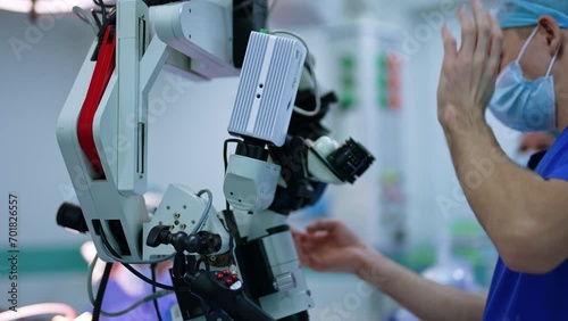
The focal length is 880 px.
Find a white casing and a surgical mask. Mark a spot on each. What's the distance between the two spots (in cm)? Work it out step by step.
White casing: at (267, 88), depth ~ 105.6 cm
Surgical mask: at (525, 98), depth ~ 116.5 cm
Gap across the image ~ 33.8 cm
Depth gap = 116.5 - 105.6 = 10.9 cm
Total distance = sqrt(gap across the image**2 + depth gap**2) = sqrt(33.8**2 + 10.9**2) = 35.5 cm
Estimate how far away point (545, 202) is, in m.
0.949
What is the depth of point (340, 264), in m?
1.392
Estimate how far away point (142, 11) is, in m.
1.047
